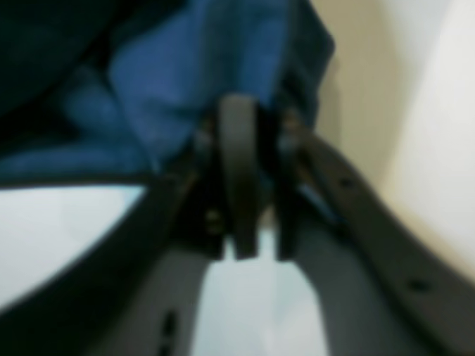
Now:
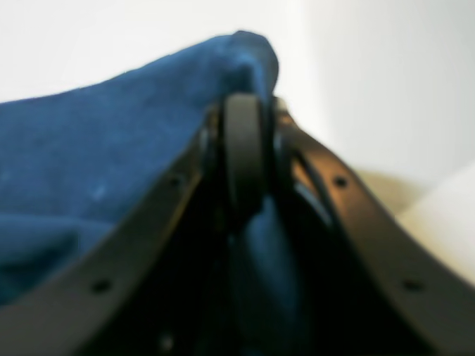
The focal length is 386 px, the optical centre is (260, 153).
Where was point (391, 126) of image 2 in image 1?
out of view
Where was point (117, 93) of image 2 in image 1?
out of view
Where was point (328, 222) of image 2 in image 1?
on the gripper
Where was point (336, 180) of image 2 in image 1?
on the gripper
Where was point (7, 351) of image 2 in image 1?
on the gripper
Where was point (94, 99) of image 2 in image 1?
out of view
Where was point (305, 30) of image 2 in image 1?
out of view
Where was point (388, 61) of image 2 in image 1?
out of view
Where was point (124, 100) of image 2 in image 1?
out of view
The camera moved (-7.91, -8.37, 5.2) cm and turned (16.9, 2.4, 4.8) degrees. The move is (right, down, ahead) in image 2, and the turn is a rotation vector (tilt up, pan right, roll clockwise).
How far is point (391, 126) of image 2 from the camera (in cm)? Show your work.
In image 1: out of view, so can't triangulate
Estimated depth: about 18.4 cm
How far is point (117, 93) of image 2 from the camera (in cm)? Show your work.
In image 1: out of view, so can't triangulate
Estimated depth: about 17.5 cm
